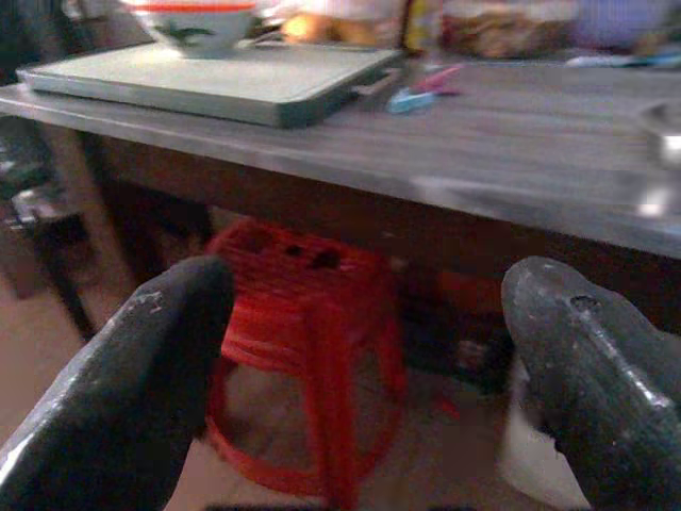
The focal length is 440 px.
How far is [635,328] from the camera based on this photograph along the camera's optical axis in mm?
67

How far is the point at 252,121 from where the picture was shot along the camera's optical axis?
338mm

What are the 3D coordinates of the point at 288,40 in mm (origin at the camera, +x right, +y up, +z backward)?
(-71, 270, -550)

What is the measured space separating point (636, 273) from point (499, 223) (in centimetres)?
7.4

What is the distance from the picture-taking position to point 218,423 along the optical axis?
804mm

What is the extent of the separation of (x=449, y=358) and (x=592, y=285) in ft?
2.911

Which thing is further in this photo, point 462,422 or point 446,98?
point 462,422

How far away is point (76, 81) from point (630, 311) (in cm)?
49.7

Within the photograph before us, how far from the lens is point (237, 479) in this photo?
31.26 inches

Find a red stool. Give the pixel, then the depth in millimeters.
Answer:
(310,350), 520 millimeters

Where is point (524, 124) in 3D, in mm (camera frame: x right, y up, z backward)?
(134, 97, -324)

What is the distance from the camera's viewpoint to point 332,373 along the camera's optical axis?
534 millimetres

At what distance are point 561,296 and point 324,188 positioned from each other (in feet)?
0.783

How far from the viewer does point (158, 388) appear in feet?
0.210

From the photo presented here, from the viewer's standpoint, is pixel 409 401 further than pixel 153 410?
Yes

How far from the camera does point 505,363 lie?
87.0 cm

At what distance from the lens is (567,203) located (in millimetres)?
228

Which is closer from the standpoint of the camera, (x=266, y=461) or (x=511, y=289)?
(x=511, y=289)
